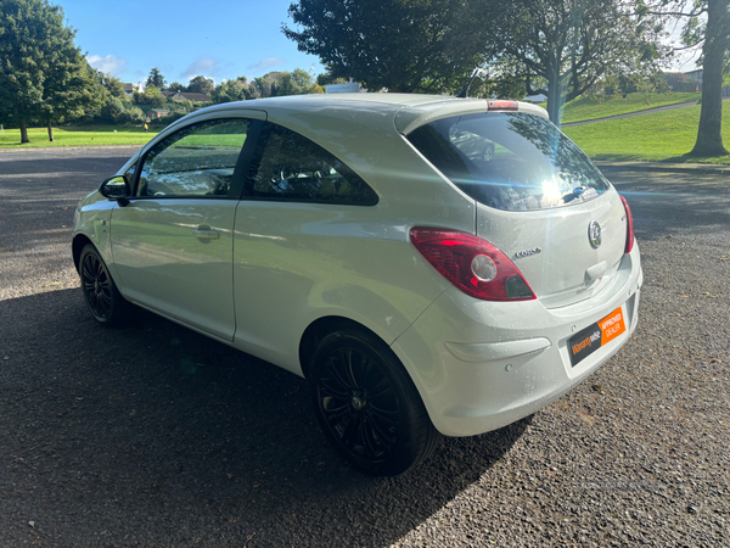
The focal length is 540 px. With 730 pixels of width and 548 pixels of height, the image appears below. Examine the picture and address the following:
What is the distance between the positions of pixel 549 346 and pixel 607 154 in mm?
25120

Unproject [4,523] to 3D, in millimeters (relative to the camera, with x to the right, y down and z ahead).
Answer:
(-1558, 1074, 2328)

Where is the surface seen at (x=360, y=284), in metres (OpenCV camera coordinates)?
(-0.02, 0.05, 2.39)

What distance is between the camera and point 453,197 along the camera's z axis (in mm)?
2285

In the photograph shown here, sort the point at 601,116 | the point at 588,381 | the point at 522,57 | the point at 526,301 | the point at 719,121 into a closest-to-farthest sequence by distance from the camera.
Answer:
1. the point at 526,301
2. the point at 588,381
3. the point at 719,121
4. the point at 522,57
5. the point at 601,116

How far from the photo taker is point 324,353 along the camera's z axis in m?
2.64

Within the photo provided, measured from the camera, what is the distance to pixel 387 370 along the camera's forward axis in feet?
7.79

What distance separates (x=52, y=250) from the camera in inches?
278

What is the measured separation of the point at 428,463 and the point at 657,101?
249 feet

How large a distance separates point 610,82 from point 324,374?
27.1 m

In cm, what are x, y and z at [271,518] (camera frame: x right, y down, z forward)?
(-41, 107, 236)

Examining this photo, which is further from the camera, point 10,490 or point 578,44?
point 578,44

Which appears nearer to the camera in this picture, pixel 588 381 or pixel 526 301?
pixel 526 301

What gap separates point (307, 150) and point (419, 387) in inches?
52.4

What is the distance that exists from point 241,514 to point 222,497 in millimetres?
165

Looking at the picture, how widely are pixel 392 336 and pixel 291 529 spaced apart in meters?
0.92

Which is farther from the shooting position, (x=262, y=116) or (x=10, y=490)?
(x=262, y=116)

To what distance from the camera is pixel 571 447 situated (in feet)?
9.21

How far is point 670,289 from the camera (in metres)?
5.23

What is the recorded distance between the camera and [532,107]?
3.13 meters

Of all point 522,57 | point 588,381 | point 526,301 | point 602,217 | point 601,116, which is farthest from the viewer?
point 601,116

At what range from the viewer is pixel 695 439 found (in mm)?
2848

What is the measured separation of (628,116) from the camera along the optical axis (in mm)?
51031
